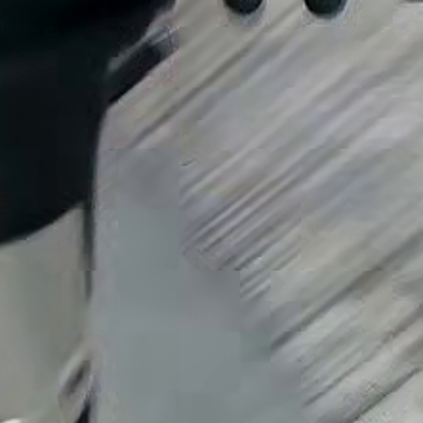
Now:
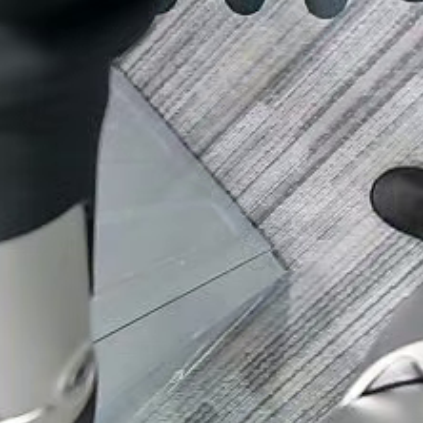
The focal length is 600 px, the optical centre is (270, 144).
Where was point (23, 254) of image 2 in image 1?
on the gripper
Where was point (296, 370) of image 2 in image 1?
out of view
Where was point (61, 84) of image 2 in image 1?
on the gripper
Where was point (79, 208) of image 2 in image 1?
on the gripper
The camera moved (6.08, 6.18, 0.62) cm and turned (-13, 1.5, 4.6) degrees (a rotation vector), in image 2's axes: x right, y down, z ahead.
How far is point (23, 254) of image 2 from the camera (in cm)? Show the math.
Match in image 1: it moves with the camera, so can't triangulate
Depth by eye ~ 6.5 cm
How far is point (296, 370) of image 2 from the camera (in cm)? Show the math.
Match in image 1: out of view, so can't triangulate
Depth by eye ~ 61.0 cm
